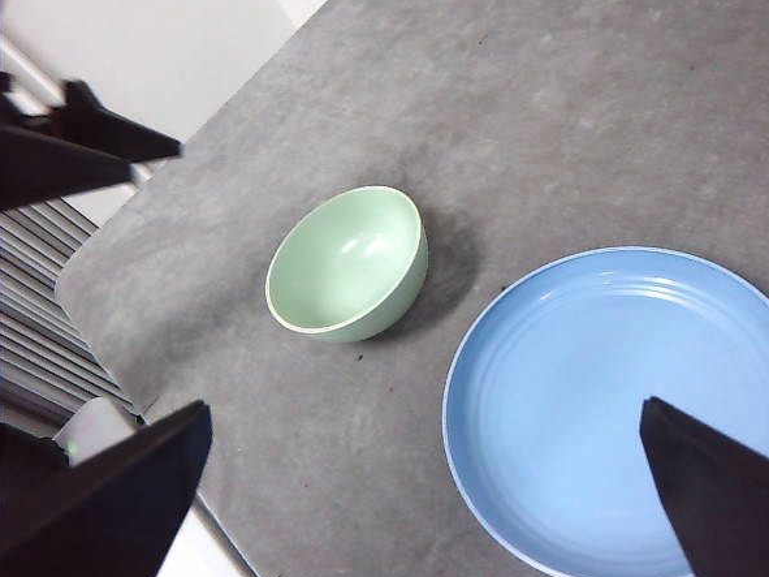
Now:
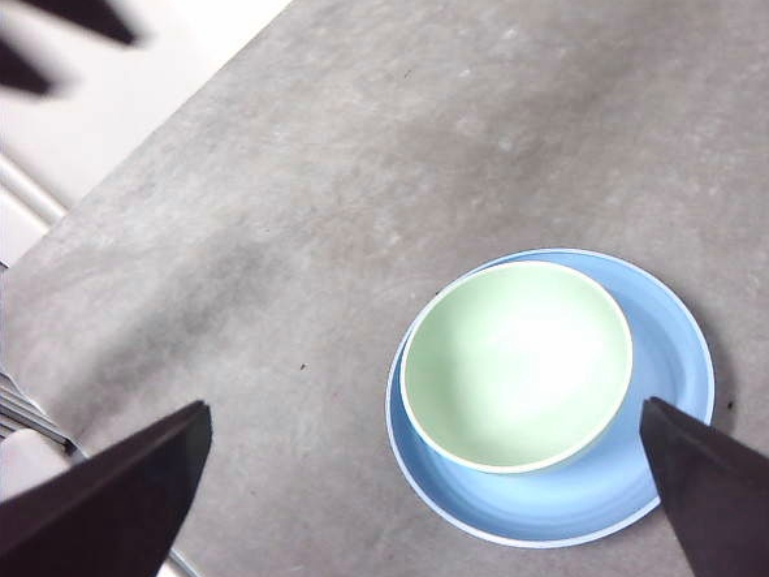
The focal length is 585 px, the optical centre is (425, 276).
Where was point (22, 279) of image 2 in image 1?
[102, 248]
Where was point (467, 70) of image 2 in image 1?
[548, 36]
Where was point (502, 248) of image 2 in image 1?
[577, 240]
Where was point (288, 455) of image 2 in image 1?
[341, 449]
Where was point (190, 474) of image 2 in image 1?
on the gripper
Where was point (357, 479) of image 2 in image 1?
[409, 484]
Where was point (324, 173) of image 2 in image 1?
[391, 150]
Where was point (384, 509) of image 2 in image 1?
[436, 519]
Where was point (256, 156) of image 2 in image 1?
[324, 130]
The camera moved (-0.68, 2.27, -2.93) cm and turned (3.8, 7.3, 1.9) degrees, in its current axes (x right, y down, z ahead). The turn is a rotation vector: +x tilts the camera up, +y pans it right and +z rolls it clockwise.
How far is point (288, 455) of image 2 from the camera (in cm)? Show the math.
In image 1: (341, 449)
Lens distortion: small
Corrected for the turn = (341, 449) rotated by (-3.8, -7.3, -1.9) degrees = (267, 502)
Parallax in y = 502 - 455 = 47 px
Pixels from centre = 502 - 276 = 226 px
Depth = (focal length * move down - pixels from centre * move ahead) / parallax = (585 * 2.27 - 226 * (-2.93)) / 47 = (1327.95 - (-662.18)) / 47 = 1990.13 / 47 = 42.3 cm
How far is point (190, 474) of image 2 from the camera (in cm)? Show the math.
In image 1: it moves with the camera, so can't triangulate
Depth ~ 11.4 cm
